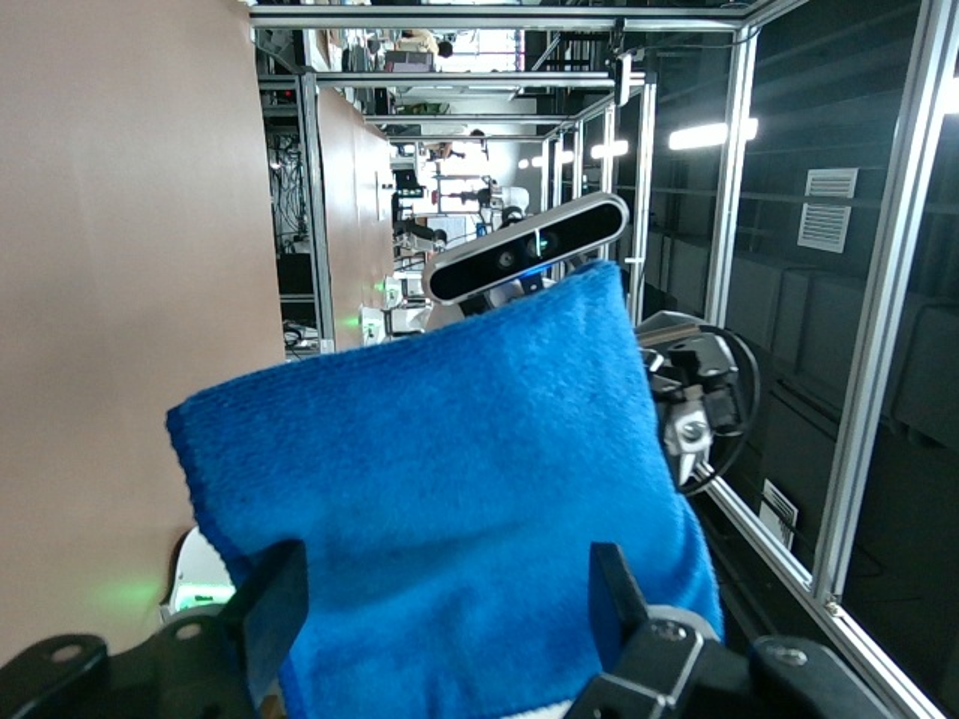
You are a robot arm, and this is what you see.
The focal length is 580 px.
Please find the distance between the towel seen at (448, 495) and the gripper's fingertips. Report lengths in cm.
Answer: 2.7 cm
